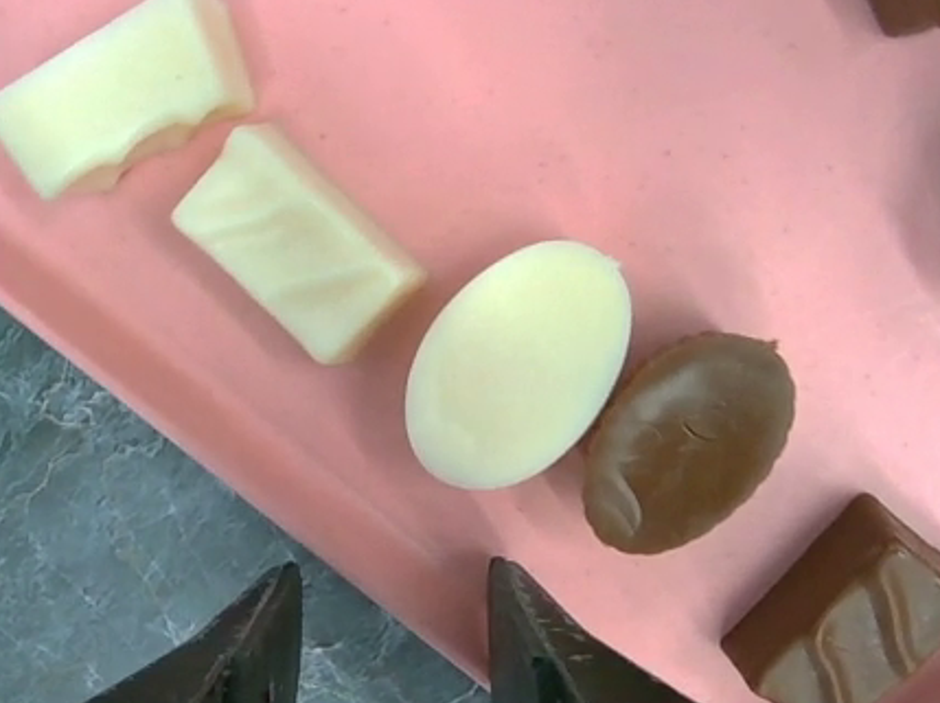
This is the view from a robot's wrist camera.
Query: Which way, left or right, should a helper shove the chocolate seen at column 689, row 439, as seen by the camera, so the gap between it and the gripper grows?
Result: right
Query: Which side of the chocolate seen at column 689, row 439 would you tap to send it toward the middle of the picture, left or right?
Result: right
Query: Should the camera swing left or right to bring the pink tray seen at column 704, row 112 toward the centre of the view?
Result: right
